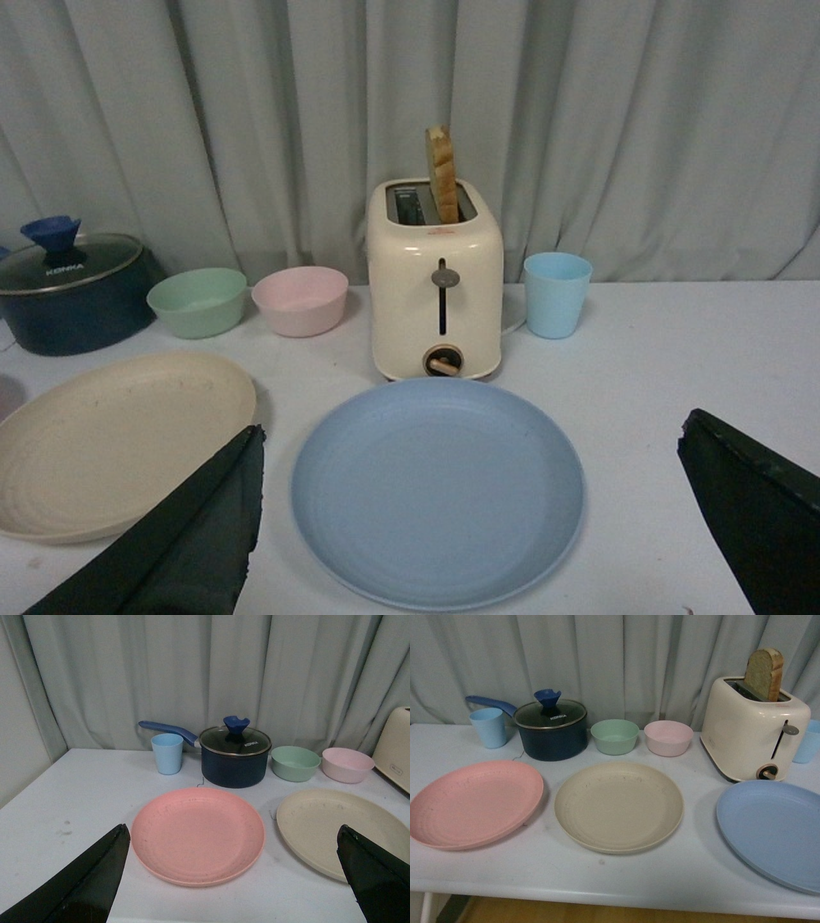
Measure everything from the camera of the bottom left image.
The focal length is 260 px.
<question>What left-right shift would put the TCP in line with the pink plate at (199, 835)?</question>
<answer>1.8 cm left</answer>
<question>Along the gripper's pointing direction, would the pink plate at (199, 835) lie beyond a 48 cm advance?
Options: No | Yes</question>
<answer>No</answer>
